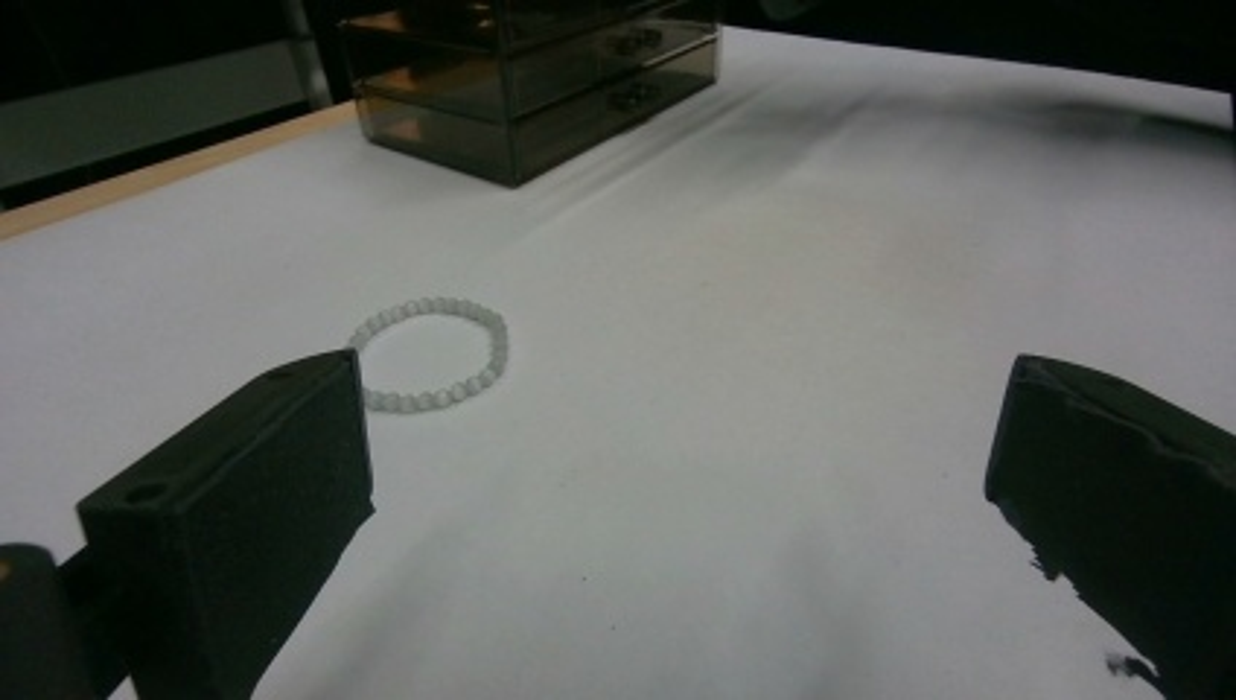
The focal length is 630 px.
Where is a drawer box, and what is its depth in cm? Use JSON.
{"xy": [532, 71], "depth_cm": 32.7}
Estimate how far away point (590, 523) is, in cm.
17.7
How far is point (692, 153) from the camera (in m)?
0.382
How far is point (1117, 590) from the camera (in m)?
0.072
